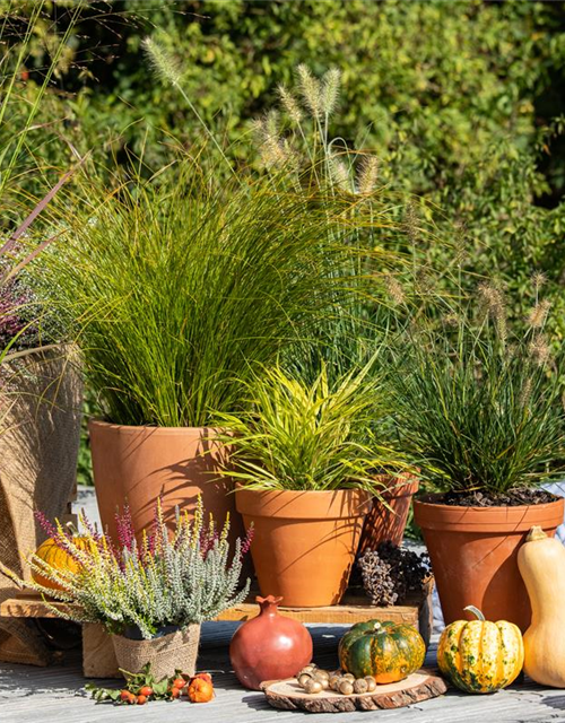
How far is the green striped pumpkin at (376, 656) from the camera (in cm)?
309.0
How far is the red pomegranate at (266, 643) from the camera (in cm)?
317.8
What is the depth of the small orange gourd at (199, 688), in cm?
311.3
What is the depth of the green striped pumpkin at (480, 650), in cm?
310.5
